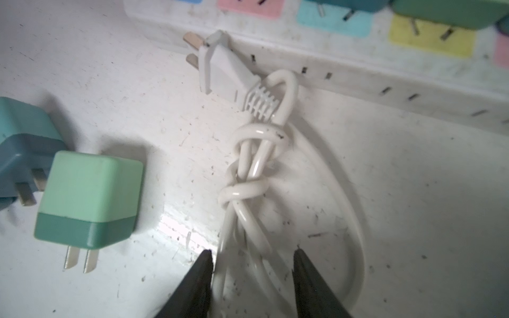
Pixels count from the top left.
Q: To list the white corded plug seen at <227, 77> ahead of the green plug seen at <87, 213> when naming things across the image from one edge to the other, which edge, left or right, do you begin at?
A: right
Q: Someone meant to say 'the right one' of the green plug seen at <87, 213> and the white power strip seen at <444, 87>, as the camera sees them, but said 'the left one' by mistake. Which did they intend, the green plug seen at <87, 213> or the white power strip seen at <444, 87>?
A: the white power strip
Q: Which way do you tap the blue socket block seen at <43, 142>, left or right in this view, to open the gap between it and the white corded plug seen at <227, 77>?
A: left
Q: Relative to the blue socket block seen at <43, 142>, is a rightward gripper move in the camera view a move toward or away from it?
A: away from
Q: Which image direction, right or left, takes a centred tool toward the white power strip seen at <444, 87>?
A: right
